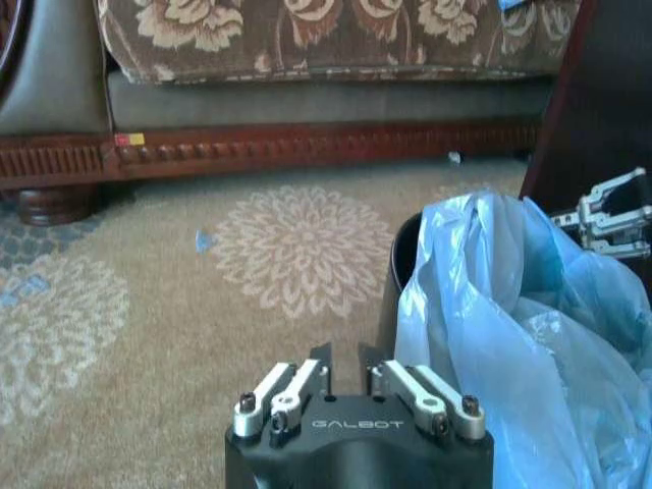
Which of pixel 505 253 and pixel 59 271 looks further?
pixel 59 271

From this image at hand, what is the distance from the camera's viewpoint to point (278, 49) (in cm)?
70.0

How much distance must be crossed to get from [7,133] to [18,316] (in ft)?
0.936

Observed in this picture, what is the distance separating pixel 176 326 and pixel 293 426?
0.521 m

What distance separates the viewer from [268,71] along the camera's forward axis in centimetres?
70.9

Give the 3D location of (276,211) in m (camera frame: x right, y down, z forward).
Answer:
(-0.145, -0.074, 0.887)

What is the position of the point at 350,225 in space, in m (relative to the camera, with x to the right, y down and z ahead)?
(0.053, -0.044, 0.874)

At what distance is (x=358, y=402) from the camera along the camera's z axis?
138 millimetres

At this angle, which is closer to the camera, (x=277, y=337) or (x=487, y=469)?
(x=487, y=469)

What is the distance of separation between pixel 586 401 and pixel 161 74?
2.413ft

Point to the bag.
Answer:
(509, 306)

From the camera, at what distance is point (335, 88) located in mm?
865

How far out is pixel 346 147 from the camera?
934mm

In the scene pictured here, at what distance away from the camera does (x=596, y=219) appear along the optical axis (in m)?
0.337

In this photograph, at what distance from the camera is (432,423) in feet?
0.391

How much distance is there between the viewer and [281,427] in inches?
4.86

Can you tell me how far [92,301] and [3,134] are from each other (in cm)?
31.3

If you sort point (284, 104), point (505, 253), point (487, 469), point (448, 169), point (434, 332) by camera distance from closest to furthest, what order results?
point (487, 469)
point (434, 332)
point (505, 253)
point (284, 104)
point (448, 169)
